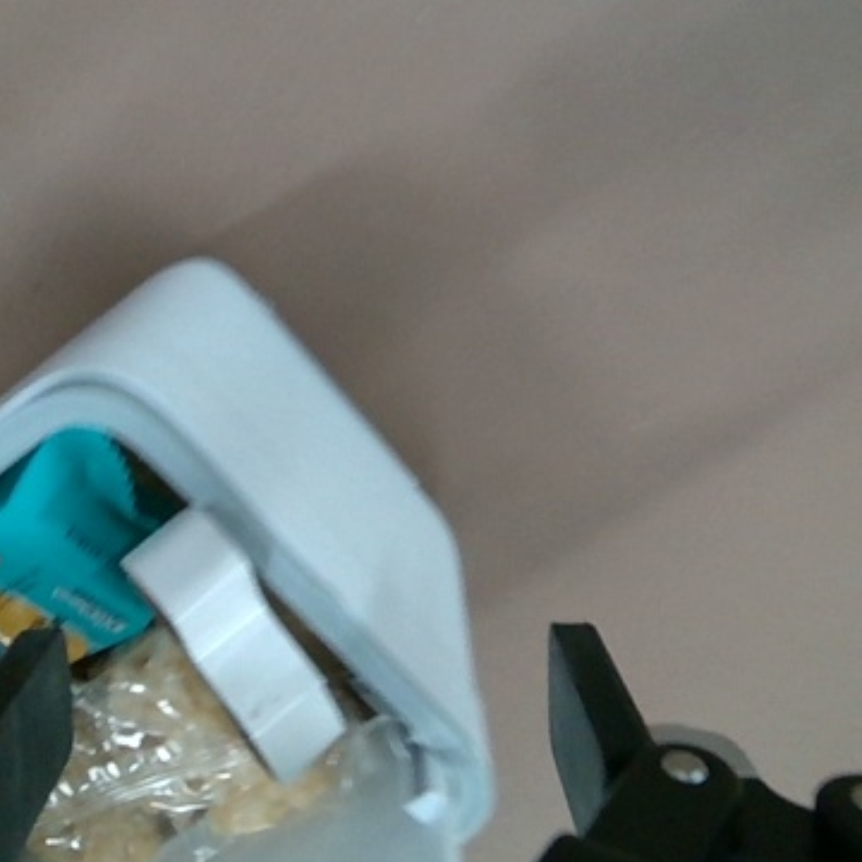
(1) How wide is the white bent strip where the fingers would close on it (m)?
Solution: 0.018 m
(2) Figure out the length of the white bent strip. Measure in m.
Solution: 0.057 m
